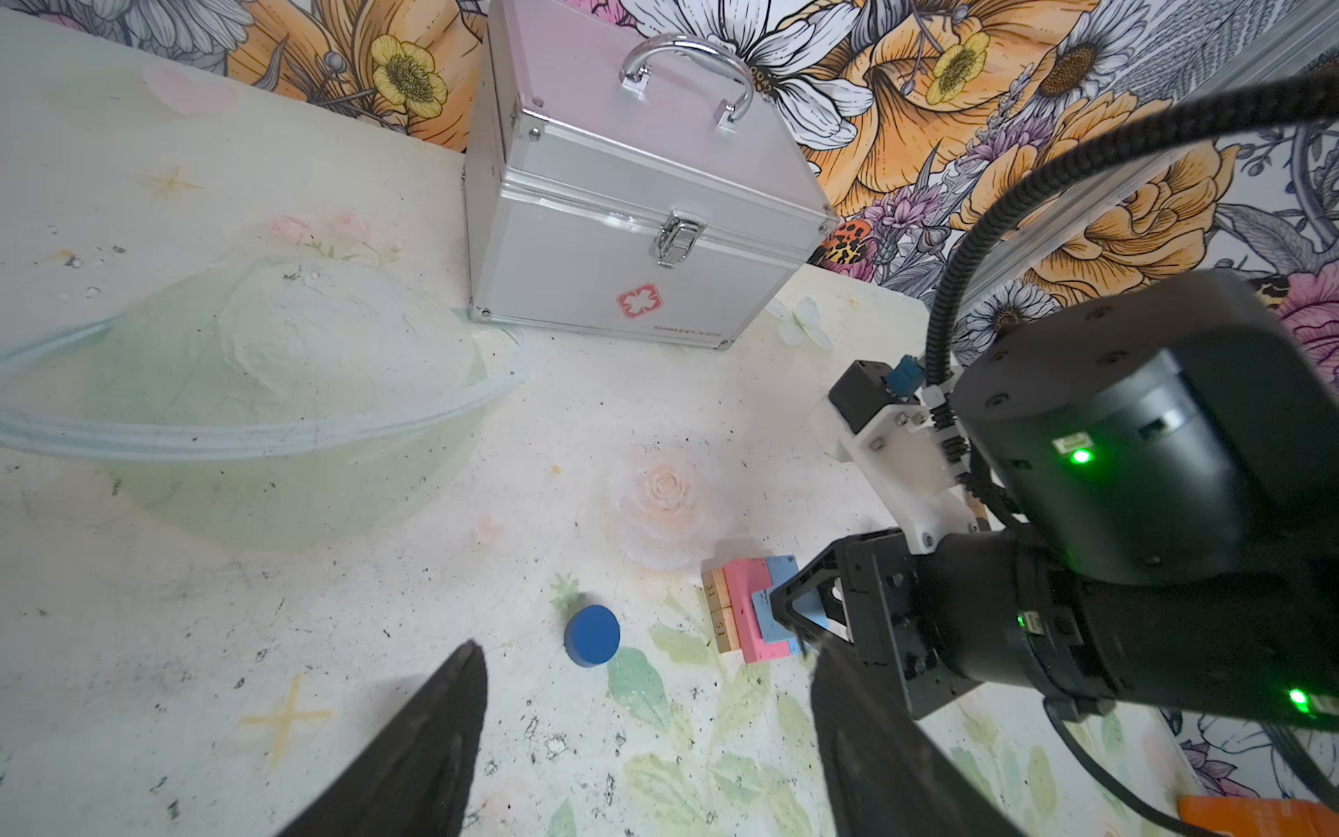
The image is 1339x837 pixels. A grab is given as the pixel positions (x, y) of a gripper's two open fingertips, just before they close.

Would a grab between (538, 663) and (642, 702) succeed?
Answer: No

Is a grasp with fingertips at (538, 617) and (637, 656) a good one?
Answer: Yes

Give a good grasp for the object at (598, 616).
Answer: [[573, 595], [605, 684]]

